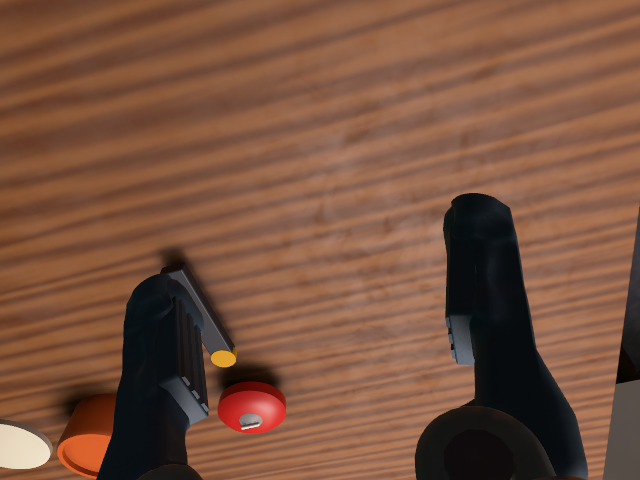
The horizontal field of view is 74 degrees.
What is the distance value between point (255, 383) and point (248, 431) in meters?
0.068

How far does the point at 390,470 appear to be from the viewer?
67.5 centimetres

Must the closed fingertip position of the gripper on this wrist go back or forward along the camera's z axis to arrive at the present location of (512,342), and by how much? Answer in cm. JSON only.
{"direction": "back", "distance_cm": 4.8}

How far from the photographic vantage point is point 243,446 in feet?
2.056

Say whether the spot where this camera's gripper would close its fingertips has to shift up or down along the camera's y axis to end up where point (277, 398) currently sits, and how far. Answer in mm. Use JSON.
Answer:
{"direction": "down", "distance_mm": 183}

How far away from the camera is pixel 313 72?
34.2 cm

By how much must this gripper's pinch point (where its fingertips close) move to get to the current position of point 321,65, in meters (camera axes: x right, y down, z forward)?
(0.003, -0.146, 0.217)

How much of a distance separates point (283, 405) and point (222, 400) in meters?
0.073

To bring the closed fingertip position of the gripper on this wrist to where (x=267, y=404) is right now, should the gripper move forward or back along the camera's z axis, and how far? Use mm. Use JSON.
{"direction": "forward", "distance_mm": 385}

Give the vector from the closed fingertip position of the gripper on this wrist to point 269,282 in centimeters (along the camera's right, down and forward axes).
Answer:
(-5.3, 3.9, 33.6)

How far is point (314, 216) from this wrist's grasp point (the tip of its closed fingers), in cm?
29.4

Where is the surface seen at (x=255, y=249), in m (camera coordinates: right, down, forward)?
(-0.066, 0.010, 0.435)

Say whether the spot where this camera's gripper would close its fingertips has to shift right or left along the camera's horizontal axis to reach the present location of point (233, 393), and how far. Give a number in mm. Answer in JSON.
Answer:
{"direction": "left", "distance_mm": 101}

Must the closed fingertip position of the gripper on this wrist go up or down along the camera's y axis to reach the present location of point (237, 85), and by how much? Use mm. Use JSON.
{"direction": "up", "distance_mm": 133}

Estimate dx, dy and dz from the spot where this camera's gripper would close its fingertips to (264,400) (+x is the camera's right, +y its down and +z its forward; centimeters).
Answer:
(-6.4, 18.3, 38.2)

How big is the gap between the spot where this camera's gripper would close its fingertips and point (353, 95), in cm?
26.5

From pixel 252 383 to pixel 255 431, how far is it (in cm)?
6.8

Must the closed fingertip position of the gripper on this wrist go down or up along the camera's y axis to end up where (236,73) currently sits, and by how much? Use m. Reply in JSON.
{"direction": "up", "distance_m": 0.140}

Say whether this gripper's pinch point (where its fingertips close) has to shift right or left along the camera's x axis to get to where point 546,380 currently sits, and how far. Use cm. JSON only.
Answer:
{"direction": "right", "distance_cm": 3.7}

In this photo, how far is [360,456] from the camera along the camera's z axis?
650 mm
